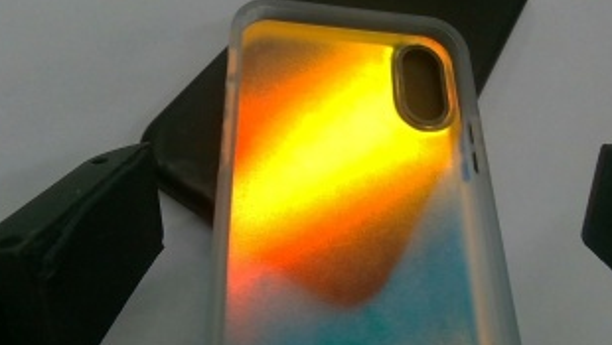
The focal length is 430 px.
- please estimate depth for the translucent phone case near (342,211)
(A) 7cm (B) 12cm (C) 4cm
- (B)
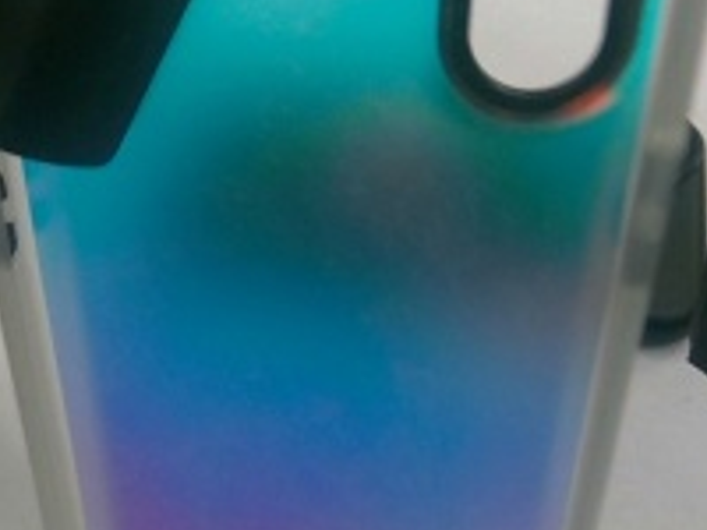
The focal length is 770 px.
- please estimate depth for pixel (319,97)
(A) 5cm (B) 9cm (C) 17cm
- (B)
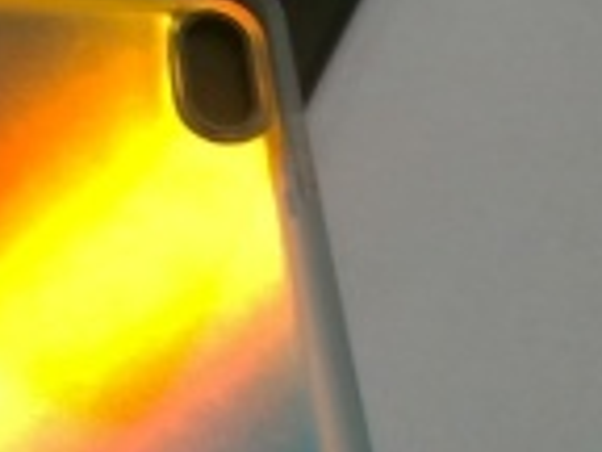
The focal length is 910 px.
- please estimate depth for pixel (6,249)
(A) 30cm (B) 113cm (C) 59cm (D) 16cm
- (D)
